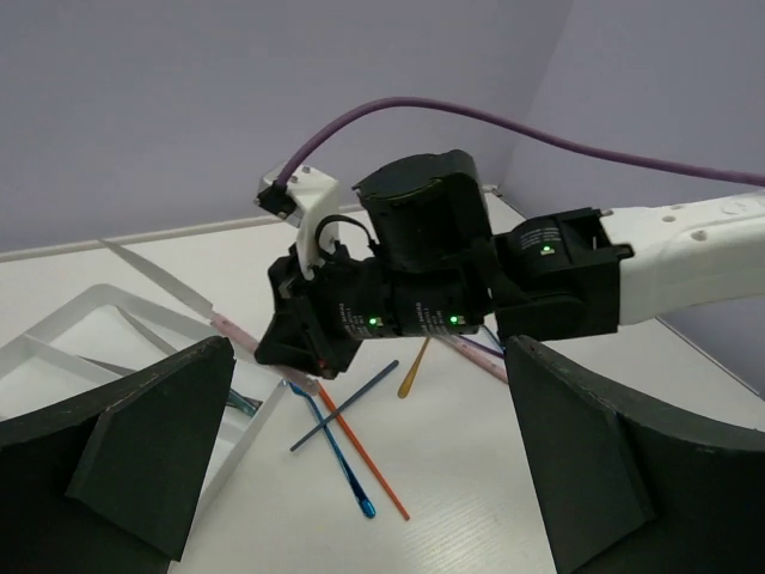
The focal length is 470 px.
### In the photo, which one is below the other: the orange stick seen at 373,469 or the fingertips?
the orange stick seen at 373,469

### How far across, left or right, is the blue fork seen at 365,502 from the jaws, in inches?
left 0.6

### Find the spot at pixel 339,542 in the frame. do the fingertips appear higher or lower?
higher

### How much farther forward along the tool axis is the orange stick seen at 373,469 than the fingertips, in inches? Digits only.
3.2

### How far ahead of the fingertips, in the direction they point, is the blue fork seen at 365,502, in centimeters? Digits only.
4.6

